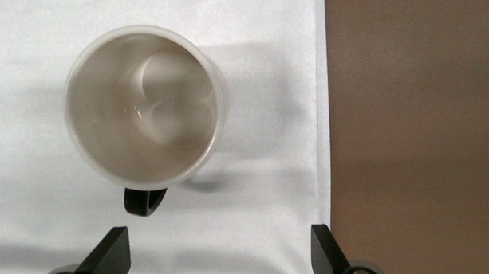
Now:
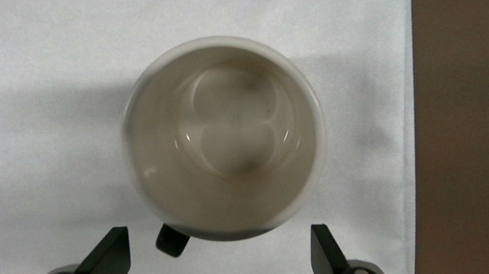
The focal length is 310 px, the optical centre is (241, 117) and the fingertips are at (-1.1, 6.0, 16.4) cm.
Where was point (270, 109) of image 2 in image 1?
[206, 89]
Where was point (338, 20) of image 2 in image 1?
[262, 9]
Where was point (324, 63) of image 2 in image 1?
[252, 46]
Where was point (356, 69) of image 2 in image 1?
[277, 51]
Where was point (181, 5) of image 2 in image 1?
out of view
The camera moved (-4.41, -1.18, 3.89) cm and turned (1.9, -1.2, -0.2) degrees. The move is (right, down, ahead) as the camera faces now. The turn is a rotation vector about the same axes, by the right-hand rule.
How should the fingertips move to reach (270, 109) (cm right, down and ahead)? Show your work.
Same point in image 1: (206, 89)
Lens distortion: small
Corrected for the turn = (206, 89) rotated by (-1.9, 1.2, 0.2) degrees = (213, 99)
Disparity in x = 213 - 270 = -57 px
Pixels from centre = 213 - 241 = -28 px
Depth = (focal length * move right - pixels from centre * move ahead) / disparity = (310 * (-4.41) - (-28) * 3.89) / (-57) = (-1367.1 - (-108.92)) / (-57) = -1258.18 / (-57) = 22.1 cm
Right of the camera = (x - centre x) * depth / focal length = (270 - 241) * 22.1 / 310 = 2.1 cm
Down from the camera = (y - centre y) * depth / focal length = (109 - 117) * 22.1 / 310 = -0.6 cm
From the fingertips = (right, down, depth) - fingertips = (2.1, -0.6, 22.1) - (-1.1, 6.0, 16.4) = (3.2, -6.6, 5.7) cm
If I closed now, would that point be between the fingertips? no
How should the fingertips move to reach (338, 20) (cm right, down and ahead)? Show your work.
Same point in image 1: (262, 9)
Lens distortion: small
Corrected for the turn = (262, 9) rotated by (-1.9, 1.2, 0.2) degrees = (269, 20)
Disparity in x = 269 - 338 = -69 px
Pixels from centre = 269 - 241 = 28 px
Depth = (focal length * move right - pixels from centre * move ahead) / disparity = (310 * (-4.41) - 28 * 3.89) / (-69) = (-1367.1 - 108.92) / (-69) = -1476.02 / (-69) = 21.4 cm
Right of the camera = (x - centre x) * depth / focal length = (338 - 241) * 21.4 / 310 = 6.7 cm
Down from the camera = (y - centre y) * depth / focal length = (20 - 117) * 21.4 / 310 = -6.7 cm
From the fingertips = (right, down, depth) - fingertips = (6.7, -6.7, 21.4) - (-1.1, 6.0, 16.4) = (7.8, -12.7, 5.0) cm
If I closed now, would that point be between the fingertips? no
